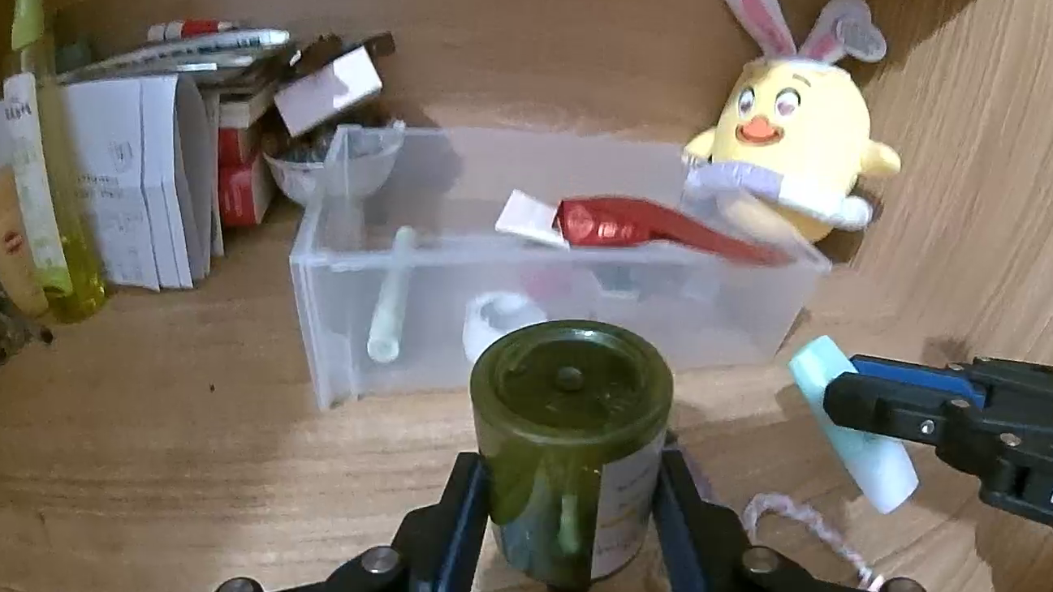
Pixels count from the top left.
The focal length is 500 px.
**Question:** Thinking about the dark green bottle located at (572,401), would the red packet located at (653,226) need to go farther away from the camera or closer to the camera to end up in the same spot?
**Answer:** closer

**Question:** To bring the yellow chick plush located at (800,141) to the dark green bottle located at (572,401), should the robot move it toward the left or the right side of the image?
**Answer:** left

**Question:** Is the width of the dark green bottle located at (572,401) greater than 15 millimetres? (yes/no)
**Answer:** yes

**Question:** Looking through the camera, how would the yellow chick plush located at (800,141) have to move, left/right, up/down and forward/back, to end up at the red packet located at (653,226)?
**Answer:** 141 millimetres left, 101 millimetres down, 93 millimetres back

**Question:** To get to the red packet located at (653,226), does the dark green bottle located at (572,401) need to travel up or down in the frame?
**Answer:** up

